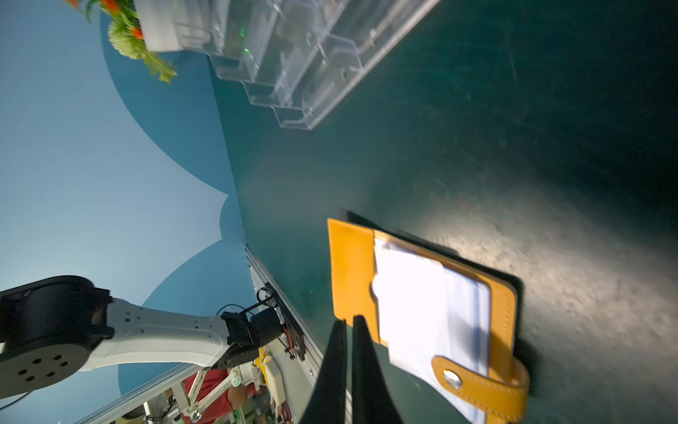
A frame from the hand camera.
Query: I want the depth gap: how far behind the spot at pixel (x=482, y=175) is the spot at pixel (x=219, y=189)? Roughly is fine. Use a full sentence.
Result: Seen from the camera, the spot at pixel (x=219, y=189) lies further off than the spot at pixel (x=482, y=175) by about 59 centimetres.
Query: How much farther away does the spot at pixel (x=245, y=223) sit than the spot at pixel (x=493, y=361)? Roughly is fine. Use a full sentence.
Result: The spot at pixel (x=245, y=223) is farther from the camera than the spot at pixel (x=493, y=361) by 56 centimetres.
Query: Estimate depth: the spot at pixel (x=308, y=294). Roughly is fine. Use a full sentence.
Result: The depth of the spot at pixel (x=308, y=294) is 38 centimetres.
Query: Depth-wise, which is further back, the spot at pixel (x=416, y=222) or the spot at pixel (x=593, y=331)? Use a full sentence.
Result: For the spot at pixel (x=416, y=222) versus the spot at pixel (x=593, y=331), the deeper object is the spot at pixel (x=416, y=222).
